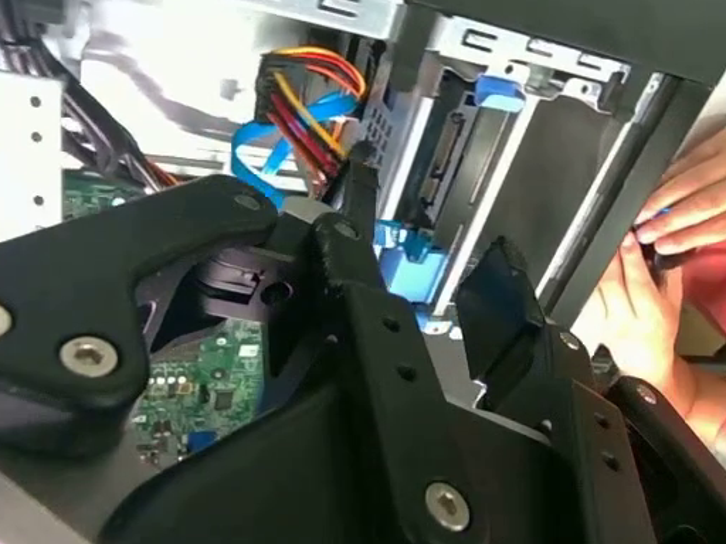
From the lens, the point at <409, 383> is about 7.9 centimetres away.
The nearer to the camera, of the point at <648, 347> and the point at <182, 197>, is the point at <182, 197>.
Seen from the camera, the point at <105, 217> lies at a depth of 8.6 centimetres.
Measured in 3D, the distance from the point at <33, 333> to the point at <182, 197> is 4.1 centimetres.
The camera depth at the point at <272, 275> is 10.6 centimetres.
